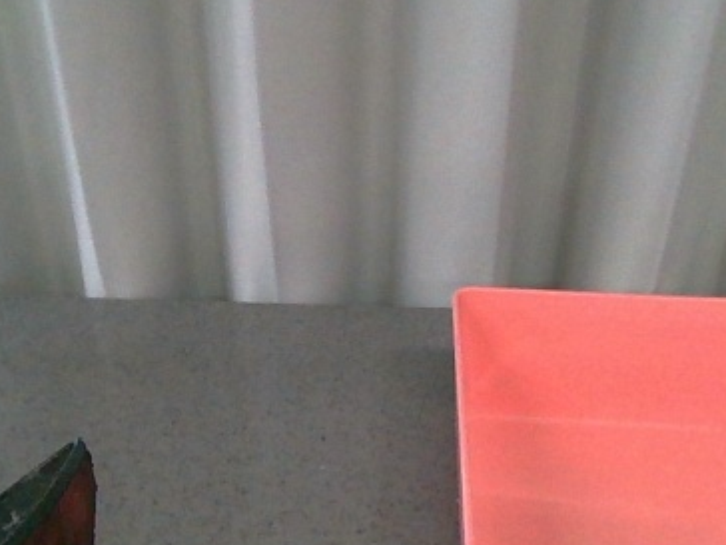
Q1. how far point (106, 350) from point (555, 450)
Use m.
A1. 0.37 meters

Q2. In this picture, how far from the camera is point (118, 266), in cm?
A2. 74 centimeters

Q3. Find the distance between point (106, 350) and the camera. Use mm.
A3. 668 millimeters

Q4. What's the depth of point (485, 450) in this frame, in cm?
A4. 55 centimeters

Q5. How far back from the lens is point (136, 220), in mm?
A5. 729 millimeters

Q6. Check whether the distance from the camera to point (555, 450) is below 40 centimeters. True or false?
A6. false

